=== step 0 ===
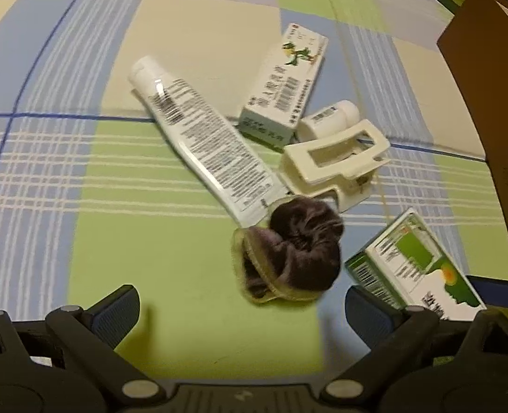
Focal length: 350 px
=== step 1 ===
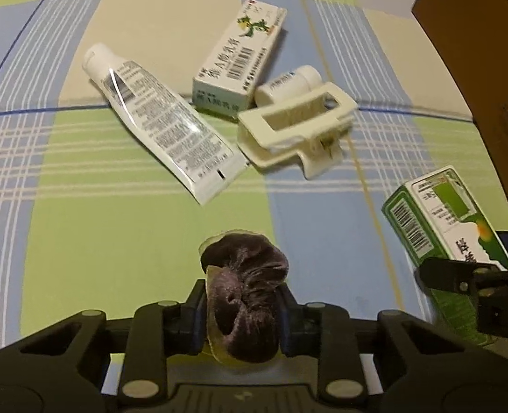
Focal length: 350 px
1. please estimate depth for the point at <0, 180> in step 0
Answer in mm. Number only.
191
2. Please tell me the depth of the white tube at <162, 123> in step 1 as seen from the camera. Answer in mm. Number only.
214
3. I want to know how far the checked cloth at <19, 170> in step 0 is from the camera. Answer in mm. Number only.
198
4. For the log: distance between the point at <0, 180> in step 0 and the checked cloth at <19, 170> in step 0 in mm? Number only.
15
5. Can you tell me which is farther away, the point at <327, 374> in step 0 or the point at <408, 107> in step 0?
point at <408, 107> in step 0
